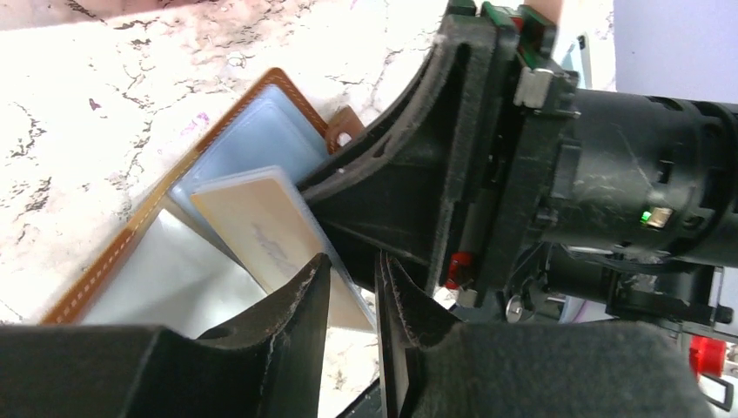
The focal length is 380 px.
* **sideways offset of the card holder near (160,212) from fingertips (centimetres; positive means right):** -8
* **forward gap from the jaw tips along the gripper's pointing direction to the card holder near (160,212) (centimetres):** 2
